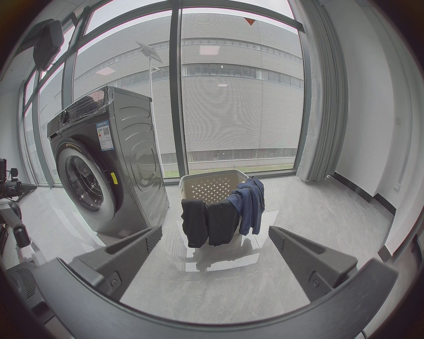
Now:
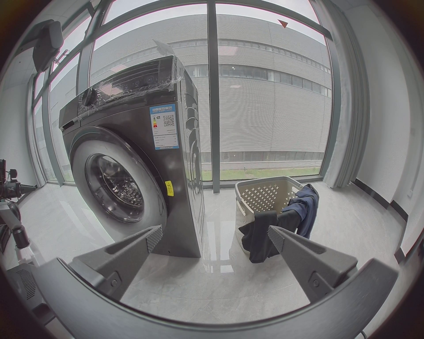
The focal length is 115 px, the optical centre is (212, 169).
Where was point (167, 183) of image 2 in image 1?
[112, 174]
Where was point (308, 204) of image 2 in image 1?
[243, 195]
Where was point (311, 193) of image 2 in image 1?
[251, 184]
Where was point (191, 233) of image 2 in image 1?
[139, 216]
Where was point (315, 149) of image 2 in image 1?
[286, 144]
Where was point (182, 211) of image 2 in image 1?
[127, 196]
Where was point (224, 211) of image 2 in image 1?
hidden
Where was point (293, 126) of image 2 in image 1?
[259, 122]
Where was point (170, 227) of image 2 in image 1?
[123, 211]
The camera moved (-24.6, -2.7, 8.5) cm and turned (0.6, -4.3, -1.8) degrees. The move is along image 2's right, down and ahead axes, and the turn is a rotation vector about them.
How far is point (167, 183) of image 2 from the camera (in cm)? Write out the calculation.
Match in image 1: (112, 174)
Lens distortion: too large to triangulate
Depth ≈ 32.2 cm
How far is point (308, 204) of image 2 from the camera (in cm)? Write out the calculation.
Match in image 1: (243, 195)
Lens distortion: too large to triangulate
Depth ≈ 40.0 cm
